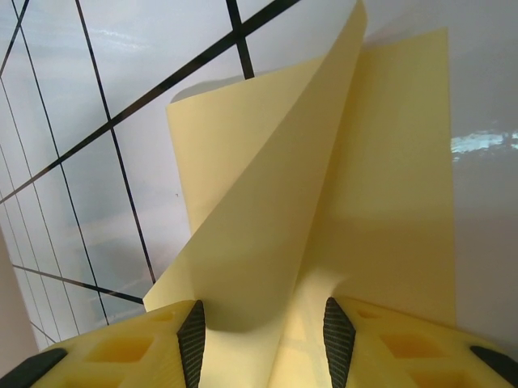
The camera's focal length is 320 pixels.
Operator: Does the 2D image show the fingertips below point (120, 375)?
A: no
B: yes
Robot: A
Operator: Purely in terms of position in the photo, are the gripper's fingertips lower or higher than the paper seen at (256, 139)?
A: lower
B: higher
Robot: A
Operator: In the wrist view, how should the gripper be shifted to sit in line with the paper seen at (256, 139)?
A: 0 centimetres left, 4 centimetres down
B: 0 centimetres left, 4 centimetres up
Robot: B
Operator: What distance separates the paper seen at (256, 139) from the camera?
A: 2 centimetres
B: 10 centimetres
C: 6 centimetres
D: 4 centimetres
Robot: B
